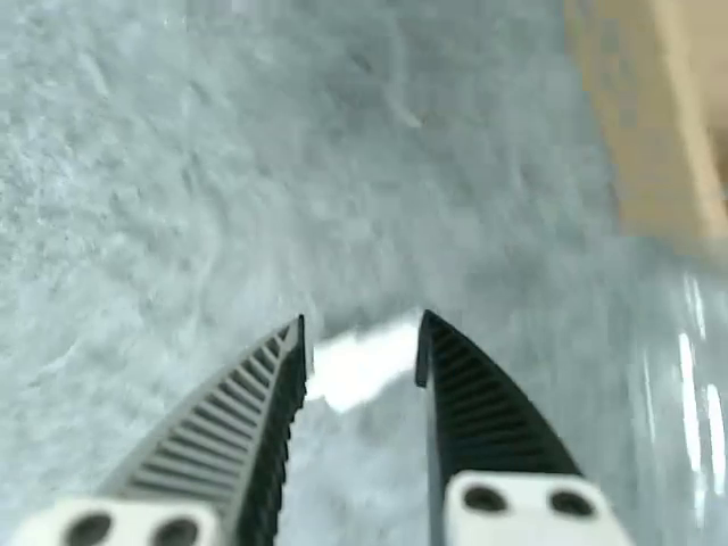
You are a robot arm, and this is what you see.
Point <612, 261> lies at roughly 0.175 m from the camera.
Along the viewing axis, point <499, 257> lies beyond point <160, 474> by 0.094 m.
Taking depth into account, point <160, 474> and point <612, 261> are 0.154 m apart.
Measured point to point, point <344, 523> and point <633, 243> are 0.151 m apart.
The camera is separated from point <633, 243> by 0.174 m.
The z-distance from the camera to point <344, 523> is 0.205 m.
